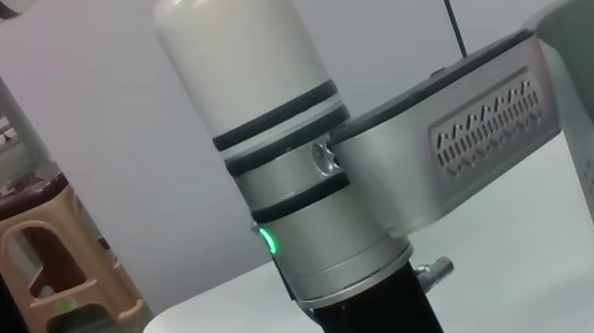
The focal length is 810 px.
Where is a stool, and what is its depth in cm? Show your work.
Position in the image: (36, 207)
Edges: (16, 180), (81, 306)
Apparent span = sqrt((81 - 16)^2 + (306 - 180)^2) = 142 px
Actual span: about 44.6 cm
Distance = focal length * actual span / apparent span = 810 * 44.6 / 142 = 254.4 cm
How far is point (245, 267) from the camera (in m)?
0.819
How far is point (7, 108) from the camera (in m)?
4.252
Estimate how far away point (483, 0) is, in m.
0.756
